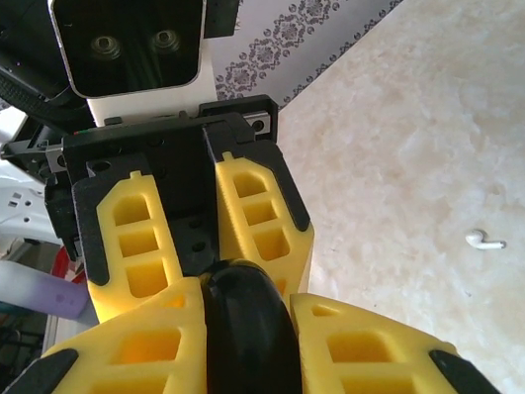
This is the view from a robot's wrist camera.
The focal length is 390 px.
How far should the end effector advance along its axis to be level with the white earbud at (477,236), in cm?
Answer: 24.3
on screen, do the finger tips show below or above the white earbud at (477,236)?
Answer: below
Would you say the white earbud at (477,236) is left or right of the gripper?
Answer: right
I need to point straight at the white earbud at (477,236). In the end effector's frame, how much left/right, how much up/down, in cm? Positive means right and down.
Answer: [22.2, 16.2]
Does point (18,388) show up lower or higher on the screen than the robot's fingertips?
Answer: lower
